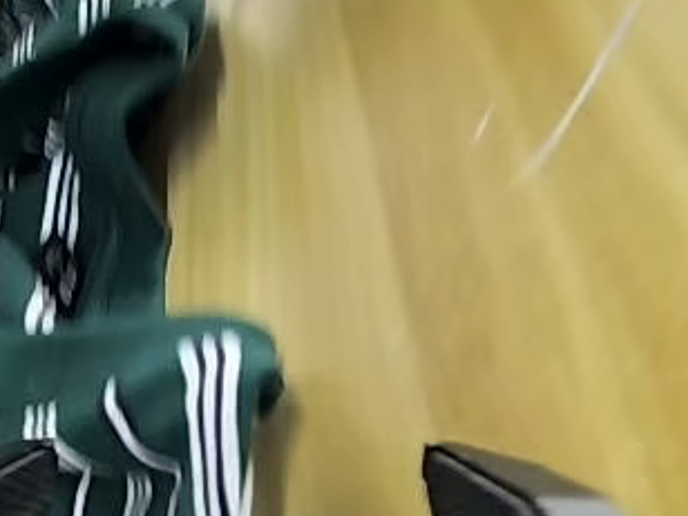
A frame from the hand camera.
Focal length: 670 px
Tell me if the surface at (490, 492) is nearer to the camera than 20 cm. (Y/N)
Y
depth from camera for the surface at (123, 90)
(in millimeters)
Approximately 221 mm
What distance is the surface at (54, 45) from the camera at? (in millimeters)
Approximately 229 mm
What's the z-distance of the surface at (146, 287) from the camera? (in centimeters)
Approximately 18.9 cm
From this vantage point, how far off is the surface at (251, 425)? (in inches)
Approximately 5.1 in
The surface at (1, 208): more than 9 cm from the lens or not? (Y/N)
Y
